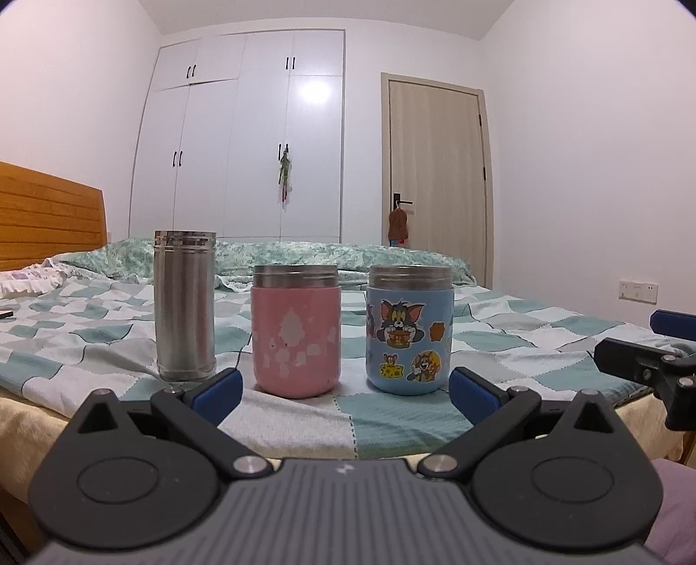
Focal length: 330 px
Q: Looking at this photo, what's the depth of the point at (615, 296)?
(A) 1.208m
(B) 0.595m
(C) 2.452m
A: A
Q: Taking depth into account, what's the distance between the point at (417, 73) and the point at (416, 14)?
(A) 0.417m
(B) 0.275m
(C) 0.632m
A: C
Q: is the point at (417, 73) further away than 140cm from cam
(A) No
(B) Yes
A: B
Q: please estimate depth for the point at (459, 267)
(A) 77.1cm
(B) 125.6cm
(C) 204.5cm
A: B
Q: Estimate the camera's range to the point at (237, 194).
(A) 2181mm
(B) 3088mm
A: A
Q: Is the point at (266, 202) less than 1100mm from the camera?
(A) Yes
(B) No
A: B
